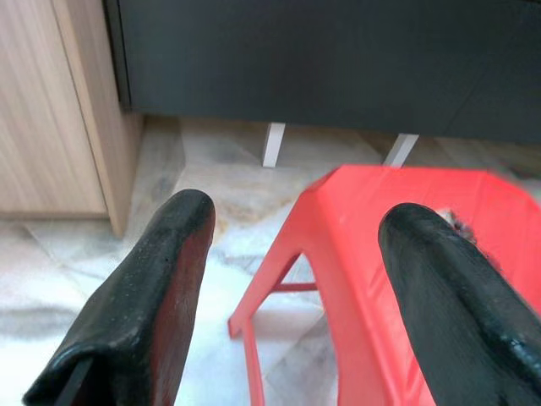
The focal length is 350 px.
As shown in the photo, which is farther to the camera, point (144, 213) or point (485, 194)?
point (144, 213)

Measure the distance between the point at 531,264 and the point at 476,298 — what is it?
337mm

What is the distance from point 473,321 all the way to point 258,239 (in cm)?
79.5

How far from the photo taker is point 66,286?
2.237 ft

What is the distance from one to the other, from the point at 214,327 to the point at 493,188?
21.25 inches

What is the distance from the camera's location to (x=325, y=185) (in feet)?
1.157

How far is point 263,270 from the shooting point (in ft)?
1.693

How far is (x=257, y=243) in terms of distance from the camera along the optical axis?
2.768 feet

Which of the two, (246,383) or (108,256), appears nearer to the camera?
(246,383)

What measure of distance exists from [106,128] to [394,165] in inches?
32.94

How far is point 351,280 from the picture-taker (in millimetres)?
283

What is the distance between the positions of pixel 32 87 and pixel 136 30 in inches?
8.50

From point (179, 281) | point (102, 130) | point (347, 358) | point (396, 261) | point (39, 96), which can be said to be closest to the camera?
point (179, 281)

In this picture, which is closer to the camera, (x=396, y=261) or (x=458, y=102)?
(x=396, y=261)

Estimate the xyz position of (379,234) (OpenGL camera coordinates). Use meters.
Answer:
(0.035, -0.010, -0.109)

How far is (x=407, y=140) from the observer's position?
1.018m

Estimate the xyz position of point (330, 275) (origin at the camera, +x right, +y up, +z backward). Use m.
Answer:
(0.055, -0.065, -0.315)

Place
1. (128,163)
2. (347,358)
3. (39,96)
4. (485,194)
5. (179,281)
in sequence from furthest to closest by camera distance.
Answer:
(128,163), (39,96), (485,194), (347,358), (179,281)

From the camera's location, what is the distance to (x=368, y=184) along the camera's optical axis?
1.182ft

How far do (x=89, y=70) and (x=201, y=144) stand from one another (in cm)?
53.4

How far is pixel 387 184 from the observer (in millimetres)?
366

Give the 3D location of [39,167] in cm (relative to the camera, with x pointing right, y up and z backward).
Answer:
(-40.2, 6.5, -59.6)

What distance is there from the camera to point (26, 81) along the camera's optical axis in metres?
0.487
